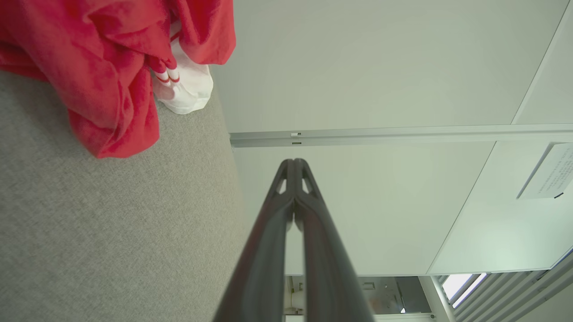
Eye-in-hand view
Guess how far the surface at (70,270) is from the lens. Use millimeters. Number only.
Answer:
122
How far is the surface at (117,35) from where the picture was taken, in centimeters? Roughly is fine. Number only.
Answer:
12
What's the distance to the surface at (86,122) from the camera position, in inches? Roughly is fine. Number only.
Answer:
4
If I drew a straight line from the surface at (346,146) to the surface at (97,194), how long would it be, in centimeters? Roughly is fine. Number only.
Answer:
66
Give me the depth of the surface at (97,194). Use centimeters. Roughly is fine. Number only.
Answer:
14
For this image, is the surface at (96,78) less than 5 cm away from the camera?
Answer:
no
